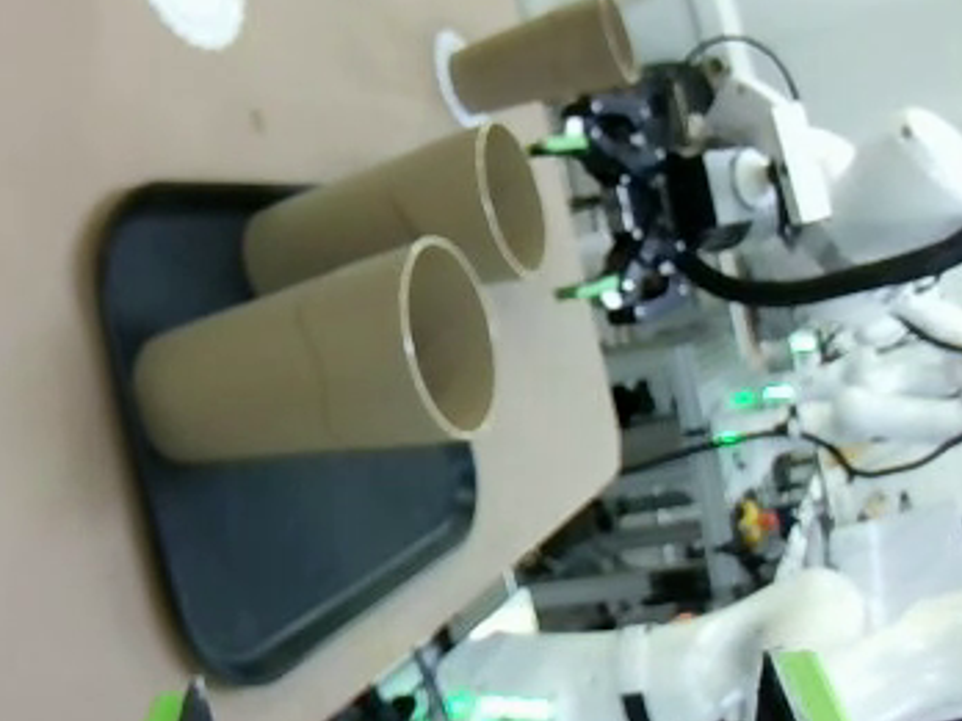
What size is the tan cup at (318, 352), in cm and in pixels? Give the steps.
Real span ≈ 16.9 cm
Edges: (133, 373), (490, 334)
Span in the image = √((490 - 133)² + (373 - 334)²) = 359 px
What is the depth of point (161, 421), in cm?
46.0
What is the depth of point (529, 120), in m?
1.058
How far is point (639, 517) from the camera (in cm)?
271.8
